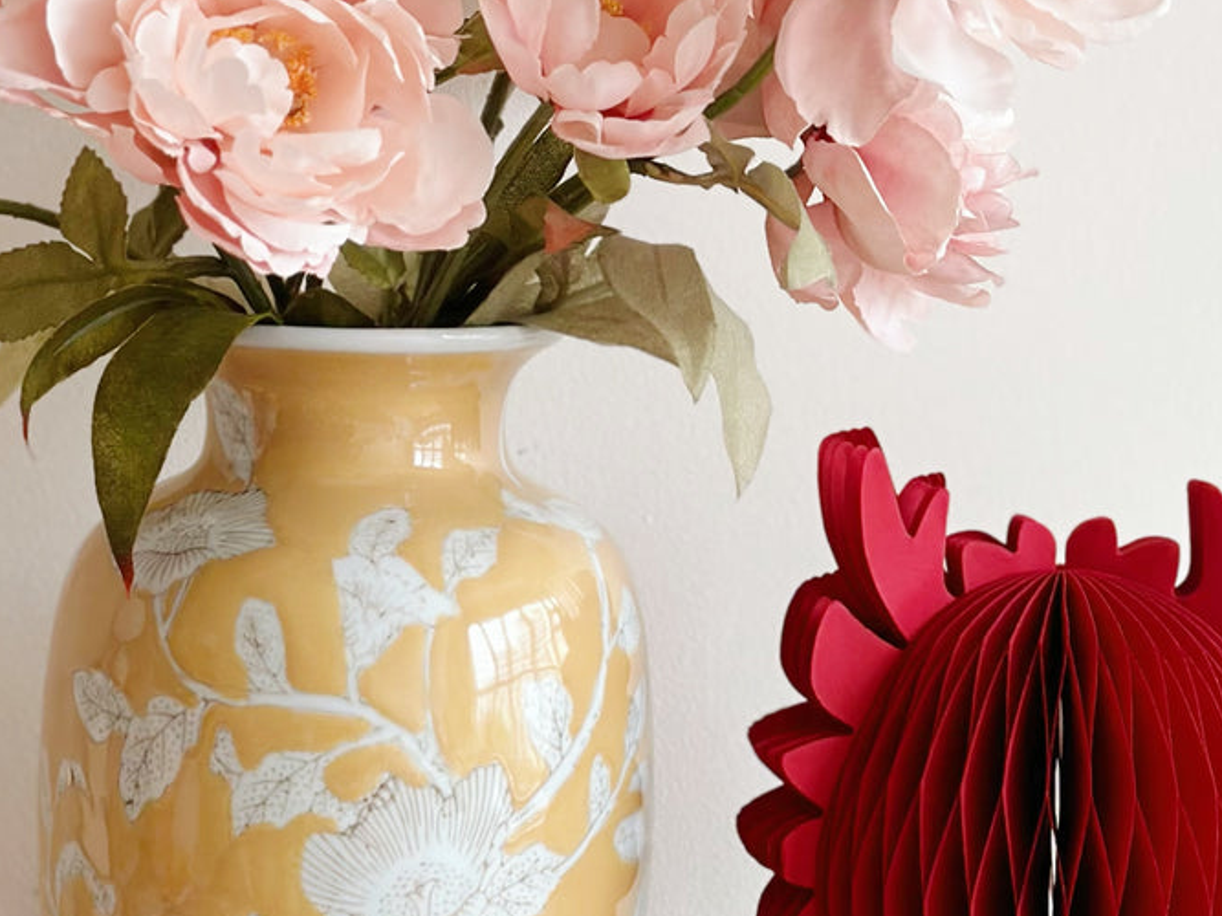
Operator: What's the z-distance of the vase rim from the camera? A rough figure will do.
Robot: 81 cm from the camera.
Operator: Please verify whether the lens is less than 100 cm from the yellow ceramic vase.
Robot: yes
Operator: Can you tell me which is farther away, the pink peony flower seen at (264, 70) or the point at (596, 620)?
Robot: The point at (596, 620) is deeper.
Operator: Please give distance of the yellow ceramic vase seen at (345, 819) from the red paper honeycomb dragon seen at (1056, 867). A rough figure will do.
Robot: Roughly 16 cm.
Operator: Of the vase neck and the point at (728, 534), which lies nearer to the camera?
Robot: Closer: the vase neck
